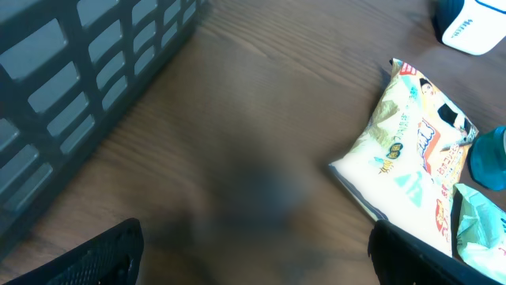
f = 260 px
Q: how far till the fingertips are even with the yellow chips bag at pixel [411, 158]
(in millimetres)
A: ~113 mm.
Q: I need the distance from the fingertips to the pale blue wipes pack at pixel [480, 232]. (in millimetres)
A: ~230 mm.
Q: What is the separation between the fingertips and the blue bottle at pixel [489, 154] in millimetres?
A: ~309 mm.
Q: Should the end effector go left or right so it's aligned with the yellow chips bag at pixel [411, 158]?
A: Right.
